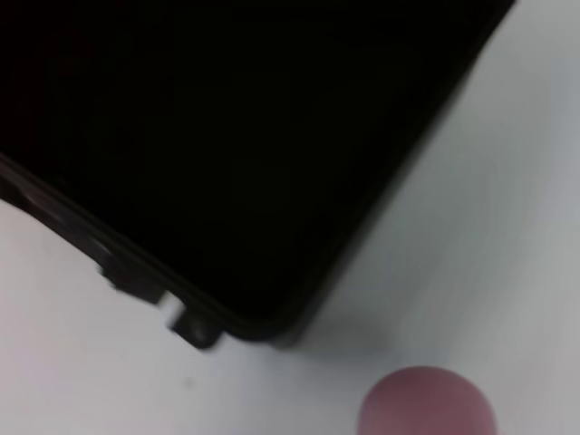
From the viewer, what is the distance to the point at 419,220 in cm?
30.8

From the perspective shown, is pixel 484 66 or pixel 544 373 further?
pixel 484 66

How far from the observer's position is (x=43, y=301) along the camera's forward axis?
320 mm

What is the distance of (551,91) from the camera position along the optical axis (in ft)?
1.048

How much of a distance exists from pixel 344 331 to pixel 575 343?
0.116 m

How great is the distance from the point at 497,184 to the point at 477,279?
0.178 ft

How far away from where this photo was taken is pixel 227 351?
0.298 metres

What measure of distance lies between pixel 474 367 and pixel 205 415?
0.139 metres

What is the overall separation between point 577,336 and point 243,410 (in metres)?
0.175

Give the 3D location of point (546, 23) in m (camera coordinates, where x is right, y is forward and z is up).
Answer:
(0.157, 0.328, 0.109)

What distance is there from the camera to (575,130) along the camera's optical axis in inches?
12.34

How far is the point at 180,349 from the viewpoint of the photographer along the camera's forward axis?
0.984 ft

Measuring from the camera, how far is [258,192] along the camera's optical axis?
0.310m

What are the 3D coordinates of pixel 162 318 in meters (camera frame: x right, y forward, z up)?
(-0.061, 0.306, -0.058)

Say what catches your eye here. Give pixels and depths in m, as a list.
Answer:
- peach (425,407): 0.281 m

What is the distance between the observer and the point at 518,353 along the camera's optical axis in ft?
0.947
